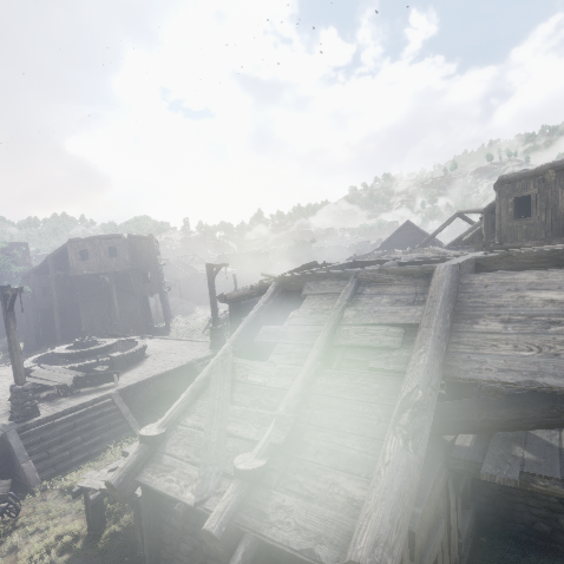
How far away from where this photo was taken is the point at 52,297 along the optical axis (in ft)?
117

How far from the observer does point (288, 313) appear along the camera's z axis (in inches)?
427

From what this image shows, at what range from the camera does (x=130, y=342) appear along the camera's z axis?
73.0 feet

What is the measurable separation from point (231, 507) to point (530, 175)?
17.2 m

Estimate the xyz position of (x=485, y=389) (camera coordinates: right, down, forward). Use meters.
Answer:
(3.06, 1.65, 5.81)

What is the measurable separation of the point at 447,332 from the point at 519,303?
1.41m

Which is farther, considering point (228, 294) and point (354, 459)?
point (228, 294)

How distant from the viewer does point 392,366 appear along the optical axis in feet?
21.8

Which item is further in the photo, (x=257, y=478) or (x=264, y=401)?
(x=264, y=401)

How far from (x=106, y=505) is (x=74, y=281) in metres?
26.5

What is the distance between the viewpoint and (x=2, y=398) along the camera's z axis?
51.3ft

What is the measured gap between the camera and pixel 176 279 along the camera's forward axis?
54.7m

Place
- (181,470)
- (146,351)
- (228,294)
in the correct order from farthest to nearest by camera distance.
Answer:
(146,351), (228,294), (181,470)

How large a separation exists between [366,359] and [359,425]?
1.50 metres

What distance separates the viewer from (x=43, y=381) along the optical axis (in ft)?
50.3

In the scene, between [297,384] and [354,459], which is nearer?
[354,459]

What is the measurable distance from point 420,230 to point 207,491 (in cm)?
4261

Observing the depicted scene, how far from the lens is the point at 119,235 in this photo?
32772 mm

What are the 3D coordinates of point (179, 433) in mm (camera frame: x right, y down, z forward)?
(-2002, 2972, 7205)

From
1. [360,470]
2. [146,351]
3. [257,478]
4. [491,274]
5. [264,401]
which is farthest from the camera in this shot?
[146,351]

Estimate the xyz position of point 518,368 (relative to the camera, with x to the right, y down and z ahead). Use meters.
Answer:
(3.52, 1.31, 5.77)

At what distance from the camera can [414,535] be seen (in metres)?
4.79

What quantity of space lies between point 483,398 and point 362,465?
7.87 ft
